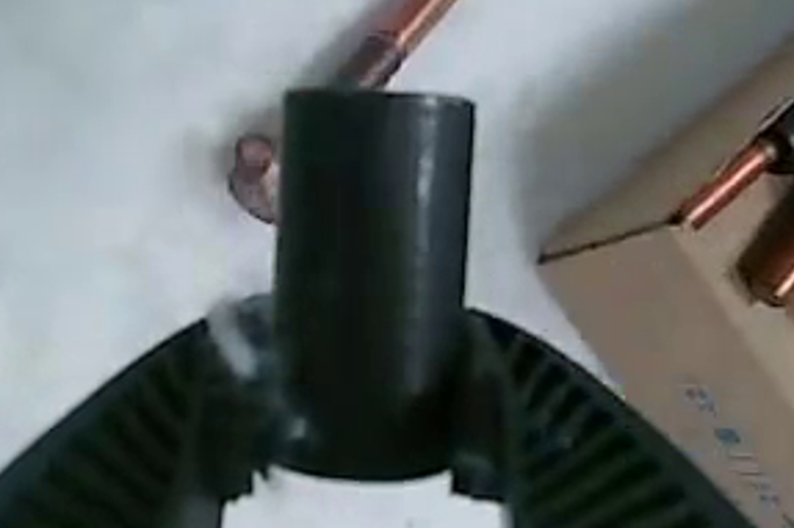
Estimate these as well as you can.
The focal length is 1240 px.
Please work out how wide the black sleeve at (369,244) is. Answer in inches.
Approximately 0.7 inches.
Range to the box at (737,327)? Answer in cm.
Approximately 21.7 centimetres.
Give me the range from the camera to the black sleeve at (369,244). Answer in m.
Approximately 0.121 metres.
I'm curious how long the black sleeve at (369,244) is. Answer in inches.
Approximately 1.5 inches.
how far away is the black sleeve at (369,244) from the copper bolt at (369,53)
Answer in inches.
Approximately 5.4 inches.
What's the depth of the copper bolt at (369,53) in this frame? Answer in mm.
Approximately 254 millimetres.
